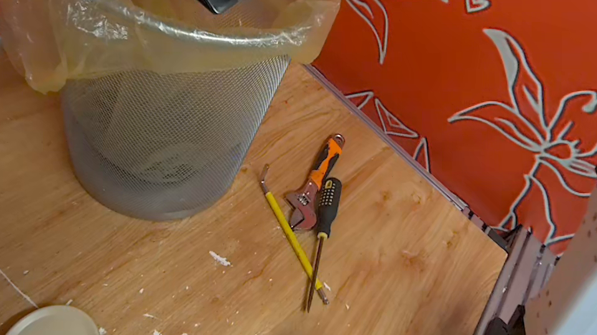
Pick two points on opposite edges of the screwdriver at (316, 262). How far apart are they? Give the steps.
Real size: about 18.3 cm
Edge pixels: (308, 311), (332, 177)
Size in pixels = sqrt((332 - 308)^2 + (311 - 177)^2) = 136 px
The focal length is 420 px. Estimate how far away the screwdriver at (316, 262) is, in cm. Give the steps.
Distance = focal length * real size / size in pixels = 420 * 18.3 / 136 = 56.5 cm
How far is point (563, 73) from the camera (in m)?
0.636
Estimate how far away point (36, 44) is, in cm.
31.1
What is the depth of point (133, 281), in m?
0.453
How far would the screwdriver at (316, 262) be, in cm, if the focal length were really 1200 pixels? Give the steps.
Distance = focal length * real size / size in pixels = 1200 * 18.3 / 136 = 161.5 cm
